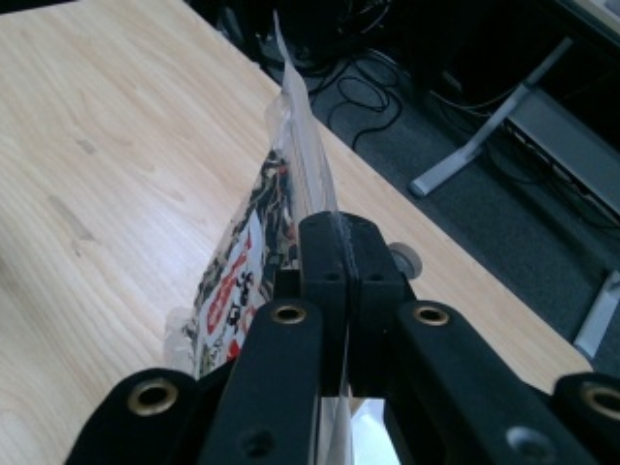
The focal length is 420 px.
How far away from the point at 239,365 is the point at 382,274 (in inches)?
1.35

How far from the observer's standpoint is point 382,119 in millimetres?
1664

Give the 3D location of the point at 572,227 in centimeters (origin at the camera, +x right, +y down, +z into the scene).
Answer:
(103.8, -1.9, 168.9)

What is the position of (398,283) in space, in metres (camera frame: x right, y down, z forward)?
(0.016, 0.010, 0.079)

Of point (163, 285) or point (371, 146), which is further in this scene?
point (371, 146)

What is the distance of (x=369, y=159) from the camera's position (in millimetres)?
1512

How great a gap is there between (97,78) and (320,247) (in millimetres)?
503

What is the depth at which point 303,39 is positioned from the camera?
1654 mm

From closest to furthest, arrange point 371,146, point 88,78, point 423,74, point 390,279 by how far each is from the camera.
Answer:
point 390,279
point 88,78
point 371,146
point 423,74

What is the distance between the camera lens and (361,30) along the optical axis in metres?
1.759

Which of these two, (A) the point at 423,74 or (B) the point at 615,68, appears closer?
(B) the point at 615,68

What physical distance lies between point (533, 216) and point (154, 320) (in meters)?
1.636

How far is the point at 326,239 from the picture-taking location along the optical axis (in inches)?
3.79

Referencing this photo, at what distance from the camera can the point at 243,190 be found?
468 mm

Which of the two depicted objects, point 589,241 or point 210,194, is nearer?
point 210,194

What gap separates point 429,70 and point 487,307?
1.346 meters

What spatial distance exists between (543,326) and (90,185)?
1.727 ft

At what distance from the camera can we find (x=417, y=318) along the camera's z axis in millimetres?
72

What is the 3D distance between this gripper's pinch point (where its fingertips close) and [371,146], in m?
1.492

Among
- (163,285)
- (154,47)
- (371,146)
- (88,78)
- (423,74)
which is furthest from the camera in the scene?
(423,74)

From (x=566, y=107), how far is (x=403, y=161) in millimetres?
556

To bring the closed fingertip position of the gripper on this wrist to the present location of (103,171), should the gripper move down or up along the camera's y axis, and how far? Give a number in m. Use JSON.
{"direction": "up", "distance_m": 0.069}

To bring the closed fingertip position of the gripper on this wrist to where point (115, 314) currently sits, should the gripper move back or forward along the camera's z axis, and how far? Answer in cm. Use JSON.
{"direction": "forward", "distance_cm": 23.8}

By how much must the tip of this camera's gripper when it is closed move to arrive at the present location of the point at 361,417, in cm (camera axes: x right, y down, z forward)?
(3.9, 15.5, 25.4)

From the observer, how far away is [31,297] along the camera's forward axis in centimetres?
33.7

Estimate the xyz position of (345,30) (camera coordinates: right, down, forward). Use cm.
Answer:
(14.2, -80.8, 168.0)

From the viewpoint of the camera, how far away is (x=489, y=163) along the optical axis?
173.9 centimetres
